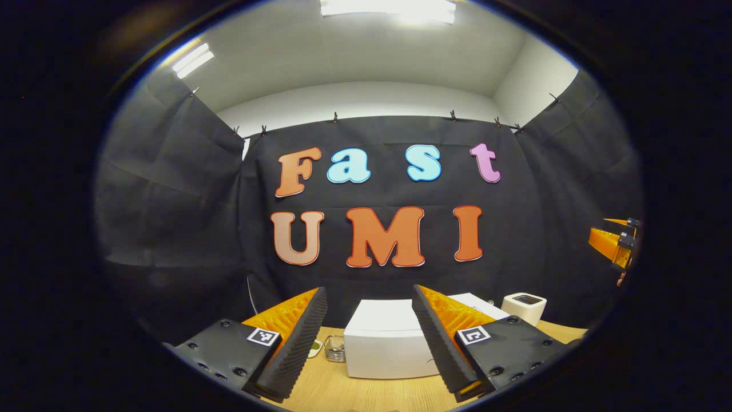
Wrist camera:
[request] Depth ordering question: the spot at pixel (345, 234) in front of the large white box-shaped appliance at (380, 343) relative to the camera? (yes/no)
[reply] no
[request] What's the as-the-crow-flies distance from the spot at pixel (329, 91) to the large white box-shaped appliance at (380, 343)? Use a full sentence.
[reply] The direct distance between the spot at pixel (329, 91) and the large white box-shaped appliance at (380, 343) works out to 2557 millimetres.
[request] is the spot at pixel (361, 74) more distant from the lens than the spot at pixel (446, 226)
(yes/no)
[reply] yes
[request] Assess if the spot at pixel (329, 91) is at a larger distance from the camera than the spot at pixel (400, 256). (yes/no)
[reply] yes
[request] What's the depth of the spot at pixel (231, 143) in this frame? Use a full sentence.
[reply] From the look of it, the spot at pixel (231, 143) is 908 millimetres from the camera.
